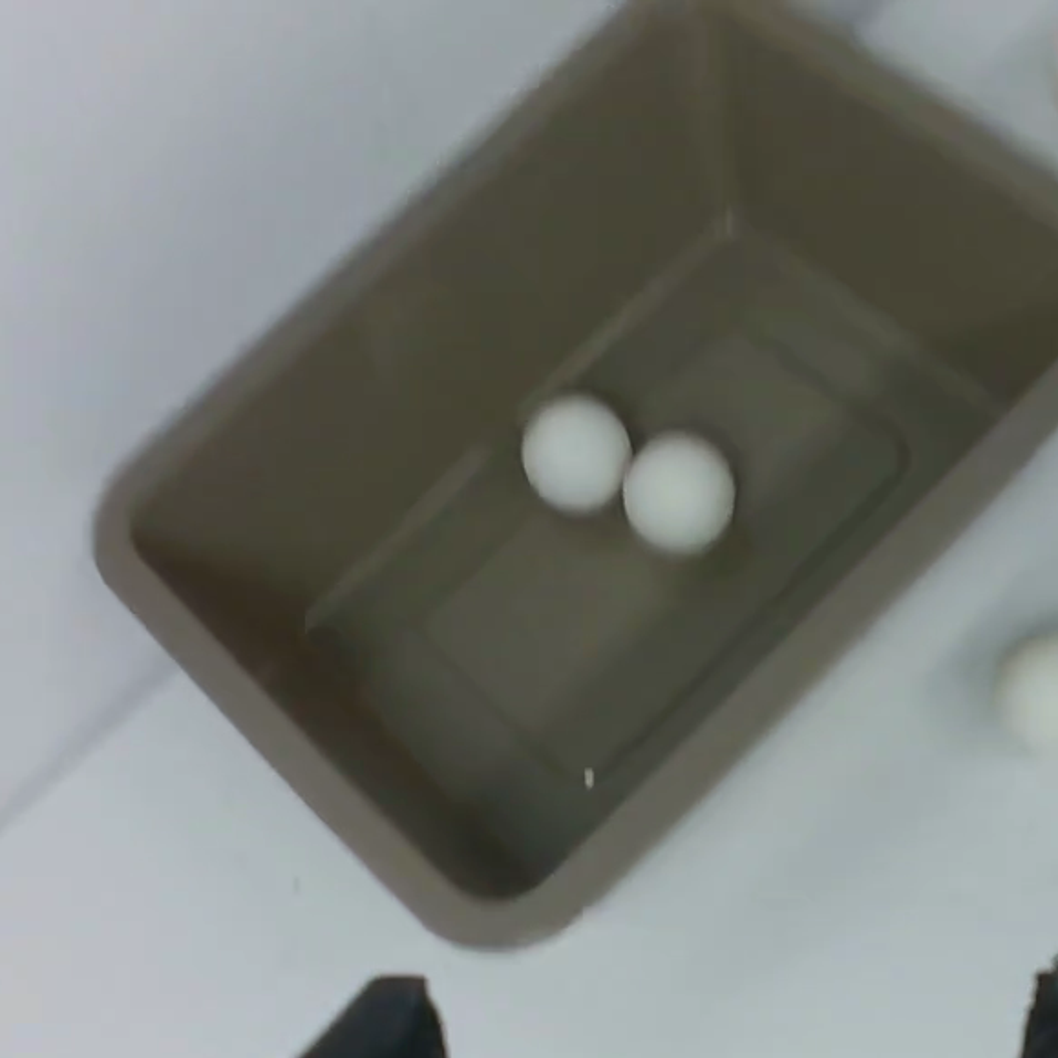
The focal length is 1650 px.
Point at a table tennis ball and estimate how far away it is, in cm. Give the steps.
Position in the image: (680, 481)
Edge pixels: (639, 453), (720, 535)
Size in pixels = sqrt((720 - 639)^2 + (535 - 453)^2) = 115 px
Real size: about 4.0 cm
Distance from the camera = focal length * real size / size in pixels = 1650 * 4.0 / 115 = 57.4 cm
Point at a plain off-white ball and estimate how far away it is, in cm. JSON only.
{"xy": [1055, 682], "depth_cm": 51.9}
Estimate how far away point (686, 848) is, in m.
0.560
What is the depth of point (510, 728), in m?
0.588
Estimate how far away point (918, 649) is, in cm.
57.3
